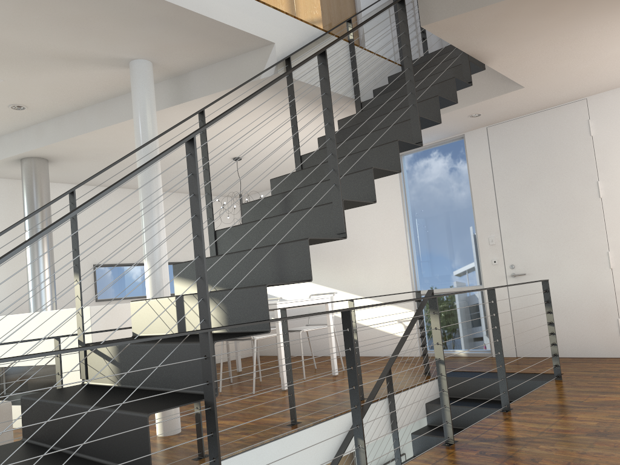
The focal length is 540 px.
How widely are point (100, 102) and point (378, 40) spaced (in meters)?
2.27

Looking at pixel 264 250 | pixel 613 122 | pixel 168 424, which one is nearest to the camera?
pixel 264 250

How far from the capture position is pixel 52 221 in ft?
18.3

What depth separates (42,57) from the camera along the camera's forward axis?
3.35 metres

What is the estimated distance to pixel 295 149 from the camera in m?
3.45

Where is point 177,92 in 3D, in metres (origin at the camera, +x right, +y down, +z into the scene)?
(-0.94, -1.10, 3.81)

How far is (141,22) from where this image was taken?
120 inches

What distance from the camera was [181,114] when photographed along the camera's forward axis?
3997 mm

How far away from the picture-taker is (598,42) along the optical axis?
346cm

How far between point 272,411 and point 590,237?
3.02 meters

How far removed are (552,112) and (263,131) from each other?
2.55 metres

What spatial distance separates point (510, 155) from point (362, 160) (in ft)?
8.98

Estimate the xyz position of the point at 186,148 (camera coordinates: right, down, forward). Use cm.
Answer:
(-41, -32, 176)

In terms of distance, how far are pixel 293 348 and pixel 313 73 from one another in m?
4.04

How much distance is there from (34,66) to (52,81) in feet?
0.82

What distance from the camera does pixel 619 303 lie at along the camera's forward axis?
4.40m

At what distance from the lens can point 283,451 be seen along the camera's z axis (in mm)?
3060

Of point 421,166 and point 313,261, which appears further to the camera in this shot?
point 313,261

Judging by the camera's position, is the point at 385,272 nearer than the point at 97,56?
No

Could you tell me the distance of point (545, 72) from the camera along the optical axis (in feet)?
12.8

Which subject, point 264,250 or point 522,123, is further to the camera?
point 522,123

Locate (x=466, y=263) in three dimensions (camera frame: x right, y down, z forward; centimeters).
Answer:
(157, 17, 537)

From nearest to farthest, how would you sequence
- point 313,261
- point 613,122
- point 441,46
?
point 613,122 < point 441,46 < point 313,261
